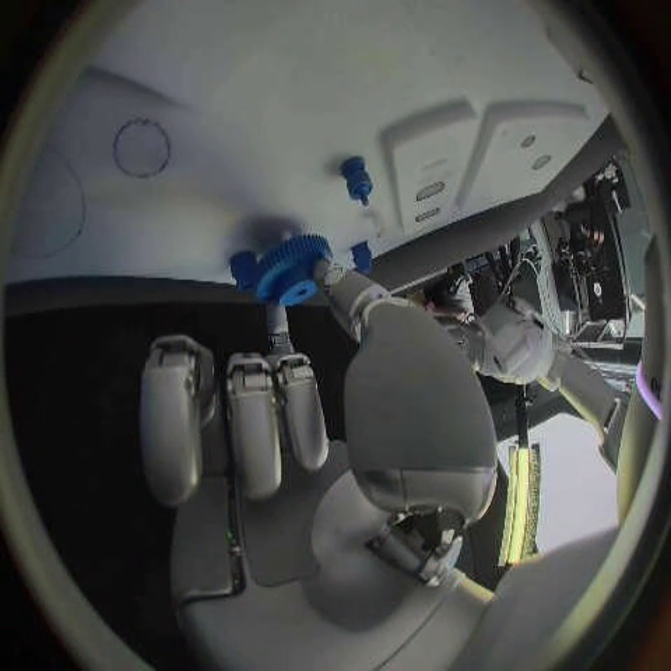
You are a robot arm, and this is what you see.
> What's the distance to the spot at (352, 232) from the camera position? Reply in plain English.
The scene depth at the spot at (352, 232) is 6.5 inches.
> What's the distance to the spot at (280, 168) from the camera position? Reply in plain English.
The scene depth at the spot at (280, 168) is 3.0 inches.
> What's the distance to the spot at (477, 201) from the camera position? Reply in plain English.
The scene depth at the spot at (477, 201) is 5.7 inches.
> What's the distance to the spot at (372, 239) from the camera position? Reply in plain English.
The scene depth at the spot at (372, 239) is 7.6 inches.
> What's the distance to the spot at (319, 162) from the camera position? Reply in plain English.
The scene depth at the spot at (319, 162) is 3.2 inches.
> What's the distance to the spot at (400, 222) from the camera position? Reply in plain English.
The scene depth at the spot at (400, 222) is 6.6 inches.
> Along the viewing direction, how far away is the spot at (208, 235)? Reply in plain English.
The depth of the spot at (208, 235) is 3.8 inches.
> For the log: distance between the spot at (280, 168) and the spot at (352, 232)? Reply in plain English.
Between the spot at (280, 168) and the spot at (352, 232), the distance is 3.9 inches.
